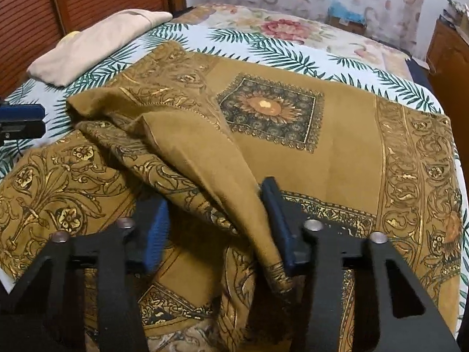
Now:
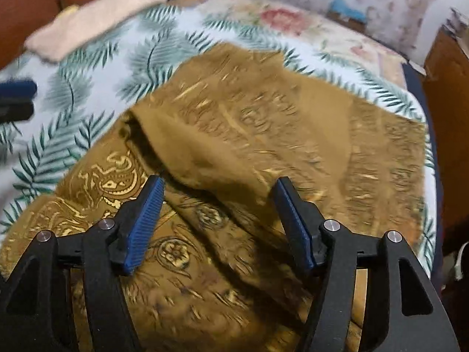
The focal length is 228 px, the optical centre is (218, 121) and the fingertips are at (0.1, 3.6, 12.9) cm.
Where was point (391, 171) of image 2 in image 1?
[426, 168]
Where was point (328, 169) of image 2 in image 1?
[369, 174]
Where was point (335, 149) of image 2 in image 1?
[371, 152]
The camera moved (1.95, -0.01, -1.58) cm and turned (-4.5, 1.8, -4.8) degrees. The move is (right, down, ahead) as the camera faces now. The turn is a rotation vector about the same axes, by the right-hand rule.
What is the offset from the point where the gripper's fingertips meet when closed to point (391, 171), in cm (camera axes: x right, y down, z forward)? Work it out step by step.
Match in image 1: (426, 168)
Lens distortion: too large to triangulate
Estimated depth ~ 16.2 cm
Right of the camera ~ 15.9 cm
Down from the camera ~ 4.6 cm
Offset = (right, down, depth) - fingertips = (15.9, 4.6, 16.2) - (0.1, 3.6, 12.9) = (15.8, 1.0, 3.3) cm
If I closed now, would that point be between the fingertips? no
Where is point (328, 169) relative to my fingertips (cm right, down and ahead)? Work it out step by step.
Match in image 1: (369, 174)
Lens distortion: too large to triangulate
Estimated depth ~ 17.4 cm
Right of the camera ~ 9.3 cm
Down from the camera ~ 4.0 cm
Offset = (right, down, depth) - fingertips = (9.3, 4.0, 17.4) - (0.1, 3.6, 12.9) = (9.2, 0.4, 4.5) cm
If I closed now, would that point be between the fingertips? no
